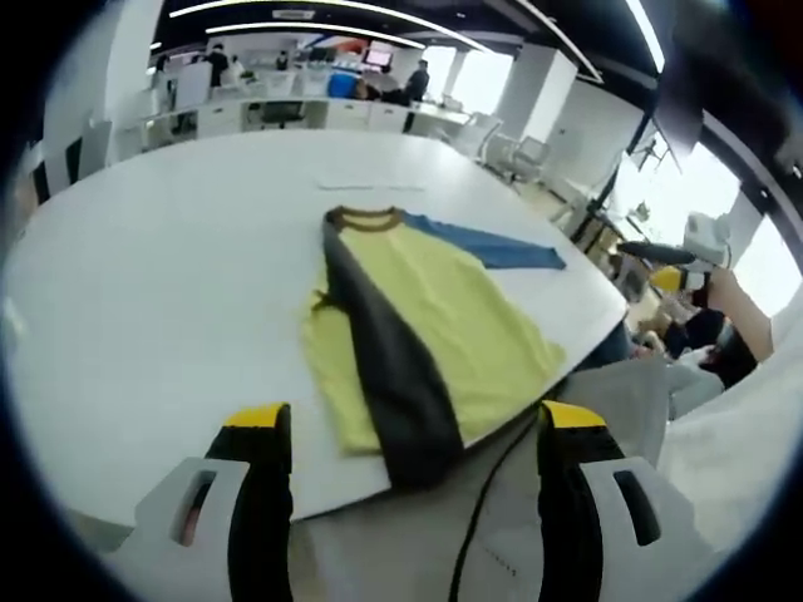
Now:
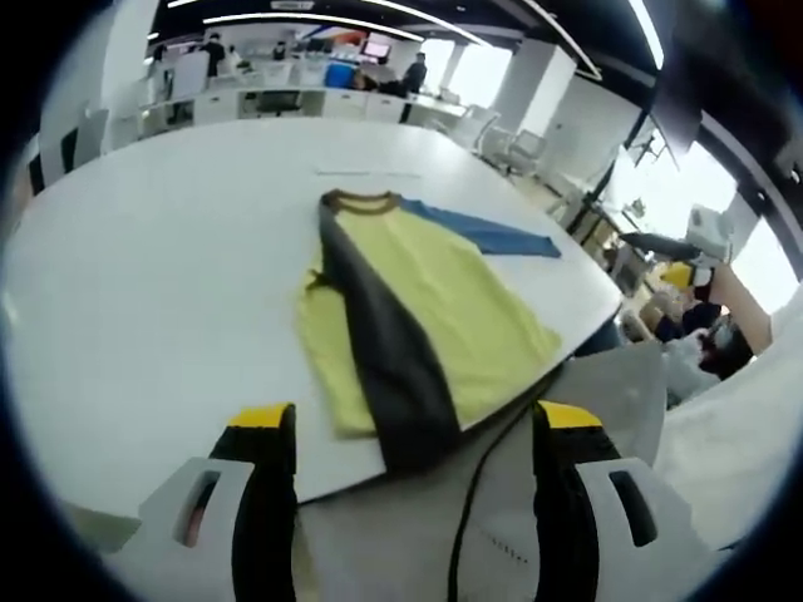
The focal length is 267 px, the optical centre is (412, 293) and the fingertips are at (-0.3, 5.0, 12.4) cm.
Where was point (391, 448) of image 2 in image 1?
[396, 465]
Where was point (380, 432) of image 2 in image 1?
[385, 450]
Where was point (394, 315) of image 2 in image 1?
[398, 335]
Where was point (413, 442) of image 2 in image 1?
[417, 459]
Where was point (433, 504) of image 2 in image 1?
[439, 518]
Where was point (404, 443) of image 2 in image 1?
[408, 460]
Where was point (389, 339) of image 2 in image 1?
[394, 359]
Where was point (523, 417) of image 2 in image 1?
[528, 432]
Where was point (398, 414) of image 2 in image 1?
[402, 433]
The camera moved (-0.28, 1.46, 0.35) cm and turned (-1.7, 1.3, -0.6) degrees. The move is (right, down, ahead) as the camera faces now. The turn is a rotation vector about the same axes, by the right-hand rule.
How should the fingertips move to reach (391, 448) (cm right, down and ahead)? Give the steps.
Match in image 1: (396, 465)
Lens distortion: too large to triangulate
Depth by eye ≈ 21.6 cm
Right of the camera ≈ -1.9 cm
Down from the camera ≈ 14.3 cm
From the fingertips = (right, down, depth) - fingertips = (-1.9, 14.3, 21.6) - (-0.3, 5.0, 12.4) = (-1.6, 9.3, 9.2) cm
Between the fingers? no
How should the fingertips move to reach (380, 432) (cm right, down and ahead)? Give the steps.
Match in image 1: (385, 450)
Lens distortion: too large to triangulate
Depth by eye ≈ 22.1 cm
Right of the camera ≈ -2.9 cm
Down from the camera ≈ 12.8 cm
From the fingertips = (right, down, depth) - fingertips = (-2.9, 12.8, 22.1) - (-0.3, 5.0, 12.4) = (-2.6, 7.8, 9.7) cm
Between the fingers? no
